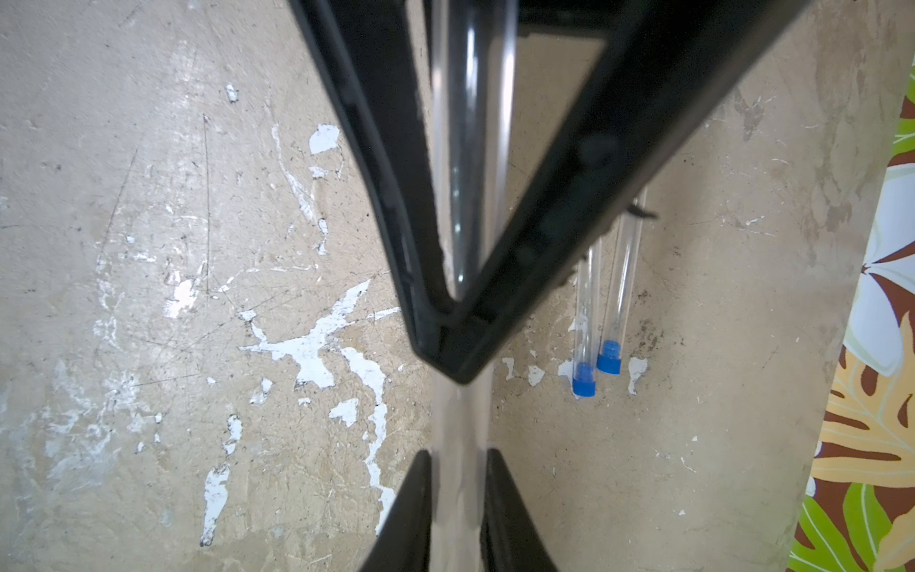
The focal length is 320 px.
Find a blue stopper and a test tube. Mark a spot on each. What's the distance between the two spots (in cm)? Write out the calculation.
Blue stopper: at (608, 360), depth ≈ 23.7 cm
Test tube: at (630, 223), depth ≈ 24.2 cm
Gap across the image ≈ 9.7 cm
Depth gap = 24.2 - 23.7 = 0.5 cm
Straight-line distance = sqrt(gap across the image^2 + depth gap^2) = sqrt(9.7^2 + 0.5^2) = 9.7 cm
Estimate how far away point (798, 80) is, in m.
0.29
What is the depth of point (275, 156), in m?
0.16
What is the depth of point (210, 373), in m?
0.16
